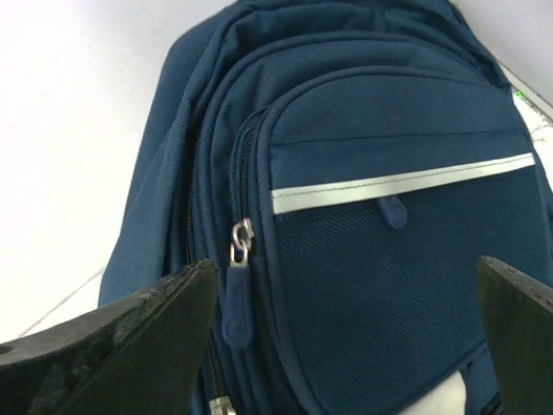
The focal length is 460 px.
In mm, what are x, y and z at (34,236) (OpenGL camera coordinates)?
(-294, -37, -608)

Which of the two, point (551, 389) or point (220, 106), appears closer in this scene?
point (551, 389)

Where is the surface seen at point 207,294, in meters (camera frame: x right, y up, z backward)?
(-0.021, -0.027, -0.144)

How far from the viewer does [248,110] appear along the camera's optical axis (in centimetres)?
20.1

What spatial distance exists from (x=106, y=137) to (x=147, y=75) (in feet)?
0.293

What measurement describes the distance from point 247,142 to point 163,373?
0.105 meters

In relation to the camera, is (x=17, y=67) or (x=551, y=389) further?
(x=17, y=67)

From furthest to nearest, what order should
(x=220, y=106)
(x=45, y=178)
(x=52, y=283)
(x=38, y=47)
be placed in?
1. (x=52, y=283)
2. (x=45, y=178)
3. (x=38, y=47)
4. (x=220, y=106)

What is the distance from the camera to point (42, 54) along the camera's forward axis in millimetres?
445

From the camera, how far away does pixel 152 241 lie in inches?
7.53

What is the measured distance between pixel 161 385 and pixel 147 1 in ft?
1.374

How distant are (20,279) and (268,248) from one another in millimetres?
587

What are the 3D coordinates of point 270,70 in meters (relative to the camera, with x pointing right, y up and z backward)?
(-0.002, 0.061, -0.207)

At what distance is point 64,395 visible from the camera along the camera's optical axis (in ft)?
0.251

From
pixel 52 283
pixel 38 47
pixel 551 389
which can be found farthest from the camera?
pixel 52 283

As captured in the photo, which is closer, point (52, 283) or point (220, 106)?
point (220, 106)

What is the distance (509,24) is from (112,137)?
1.518 ft

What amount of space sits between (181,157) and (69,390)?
0.129 meters

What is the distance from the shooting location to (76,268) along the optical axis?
2.265 feet

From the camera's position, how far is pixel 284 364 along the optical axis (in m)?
0.176

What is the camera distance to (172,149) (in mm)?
196

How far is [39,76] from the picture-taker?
45.9cm

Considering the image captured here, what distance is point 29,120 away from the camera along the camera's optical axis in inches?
19.28
